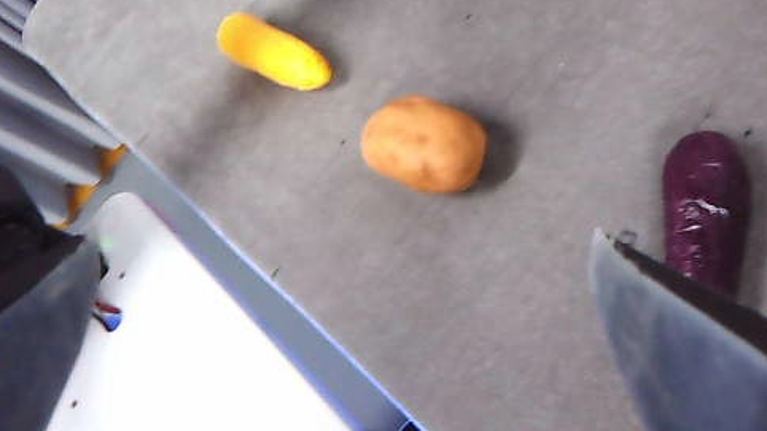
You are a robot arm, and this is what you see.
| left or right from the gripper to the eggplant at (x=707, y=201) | right |
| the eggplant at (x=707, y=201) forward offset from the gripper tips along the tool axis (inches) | 9 |
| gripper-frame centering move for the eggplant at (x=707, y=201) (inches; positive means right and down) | (7, 4) |
